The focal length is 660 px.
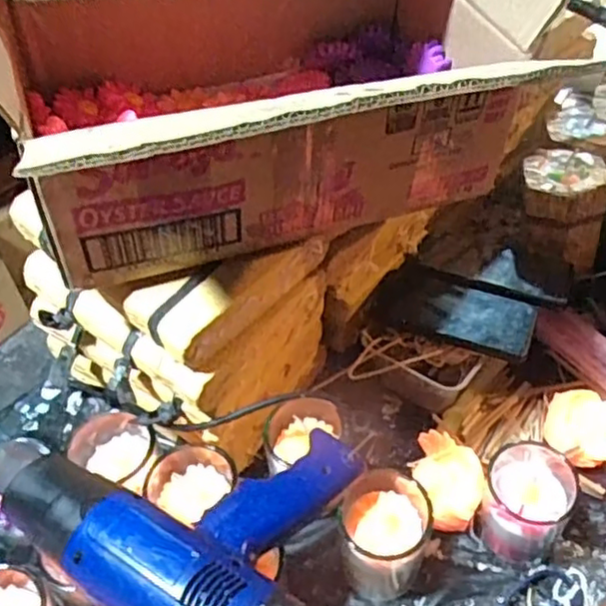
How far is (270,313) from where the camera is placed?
0.53m

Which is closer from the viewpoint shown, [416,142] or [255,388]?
[416,142]

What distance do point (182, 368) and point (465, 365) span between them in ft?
0.94

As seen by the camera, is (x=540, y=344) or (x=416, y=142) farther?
(x=540, y=344)

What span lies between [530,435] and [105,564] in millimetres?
393

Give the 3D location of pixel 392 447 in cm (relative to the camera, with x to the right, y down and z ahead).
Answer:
(8.8, 14.1, 64.1)

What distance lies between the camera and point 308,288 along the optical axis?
1.817 ft

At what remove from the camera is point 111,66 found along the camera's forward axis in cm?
58.9

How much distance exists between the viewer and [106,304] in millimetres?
526

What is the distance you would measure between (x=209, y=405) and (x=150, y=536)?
11.9cm

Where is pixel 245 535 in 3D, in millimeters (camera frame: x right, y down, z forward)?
(-38, 155, 450)

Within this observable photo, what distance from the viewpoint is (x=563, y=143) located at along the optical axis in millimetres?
711

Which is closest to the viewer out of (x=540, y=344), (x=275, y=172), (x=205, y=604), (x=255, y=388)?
(x=205, y=604)

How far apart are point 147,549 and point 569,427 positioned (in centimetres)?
37.8

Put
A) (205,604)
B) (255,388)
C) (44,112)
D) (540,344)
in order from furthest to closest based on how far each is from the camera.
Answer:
(540,344), (255,388), (44,112), (205,604)

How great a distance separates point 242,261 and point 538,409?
335 mm

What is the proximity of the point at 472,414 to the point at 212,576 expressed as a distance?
323mm

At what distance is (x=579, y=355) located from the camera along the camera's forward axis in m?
0.66

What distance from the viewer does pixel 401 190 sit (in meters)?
0.52

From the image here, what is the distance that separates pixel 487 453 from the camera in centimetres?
60.7

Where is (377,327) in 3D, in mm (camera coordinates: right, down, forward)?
(74, 24, 642)

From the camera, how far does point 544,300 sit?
0.65 m
